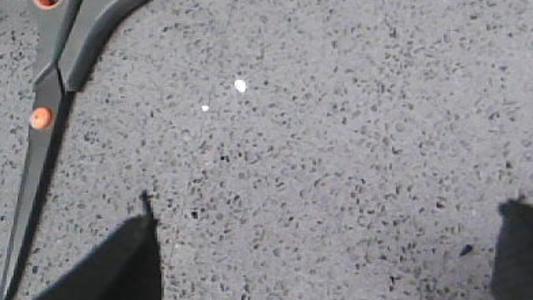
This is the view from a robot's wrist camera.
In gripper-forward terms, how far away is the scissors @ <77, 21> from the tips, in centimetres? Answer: roughly 20.3 centimetres
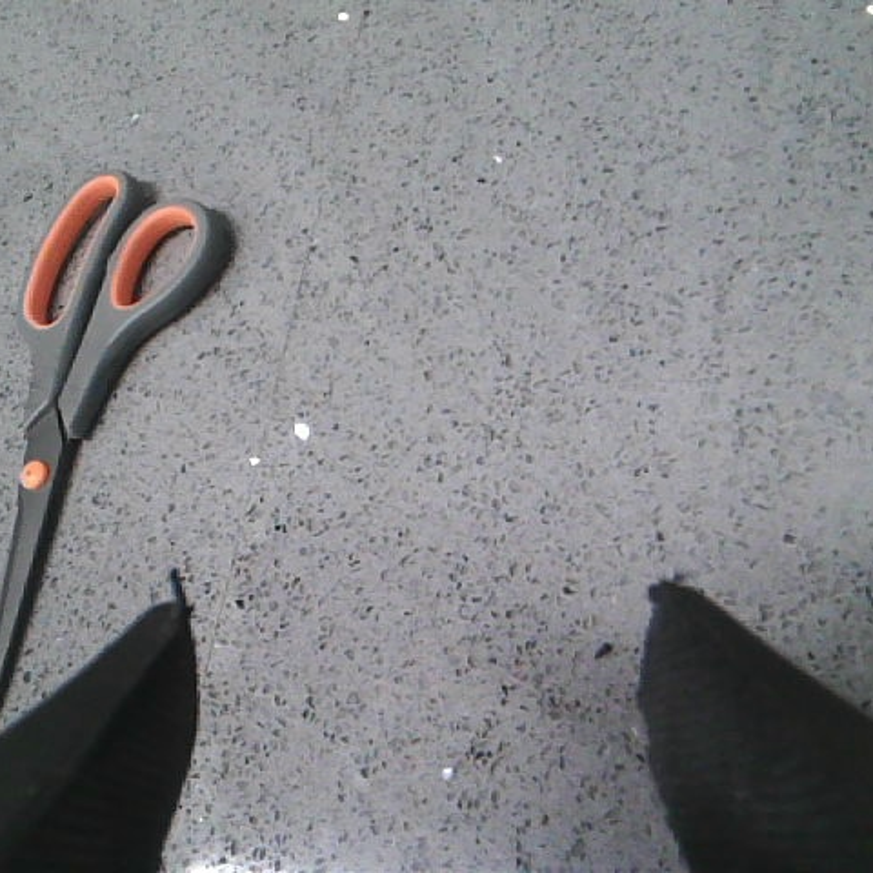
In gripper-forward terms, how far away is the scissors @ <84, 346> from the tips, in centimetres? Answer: roughly 20.2 centimetres
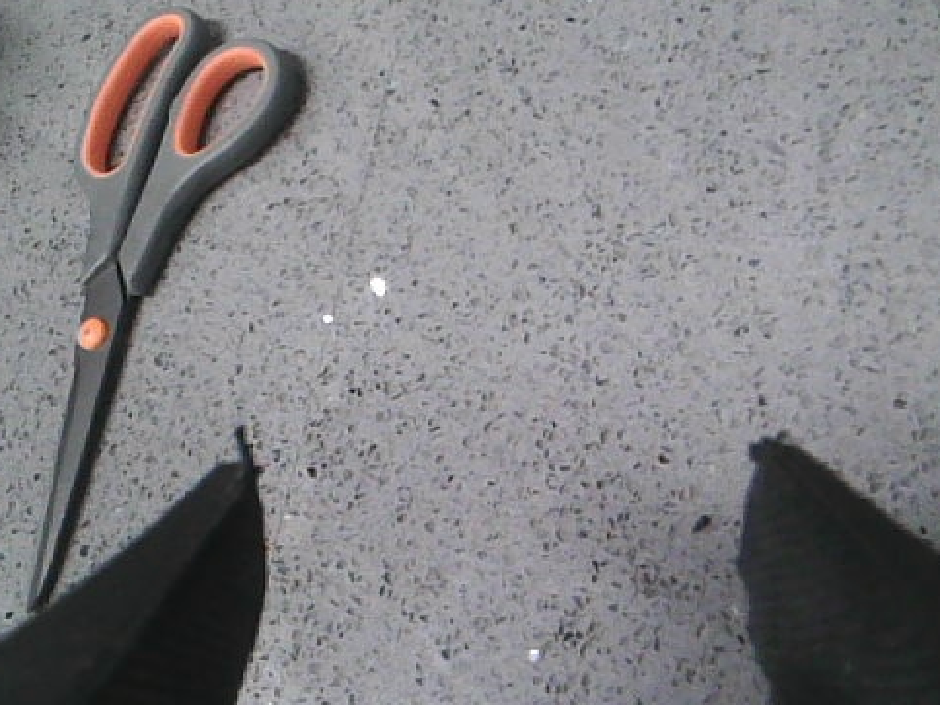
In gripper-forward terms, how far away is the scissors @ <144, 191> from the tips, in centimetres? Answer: roughly 20.3 centimetres
